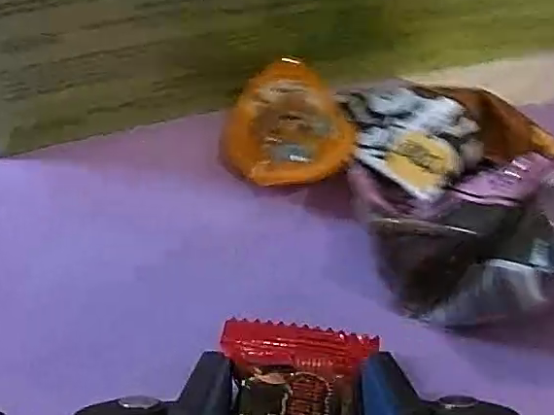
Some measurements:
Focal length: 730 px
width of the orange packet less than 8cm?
yes
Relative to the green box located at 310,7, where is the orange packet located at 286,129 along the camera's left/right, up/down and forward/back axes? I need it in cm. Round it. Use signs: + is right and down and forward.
[-1, 4, -1]
